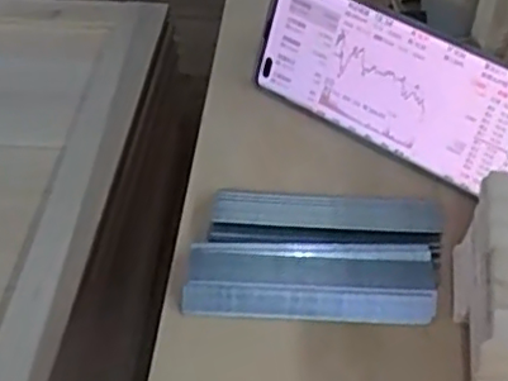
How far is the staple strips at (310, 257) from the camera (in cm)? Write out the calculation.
Opposite edges: (189, 252), (438, 263)
True size ≈ 12.2 cm
Size in the image = √((438 − 189)² + (263 − 252)²) = 249 px
Focal length ≈ 750 px
Depth = focal length × true size ÷ size in the image = 750 × 12.2 ÷ 249 = 36.7 cm
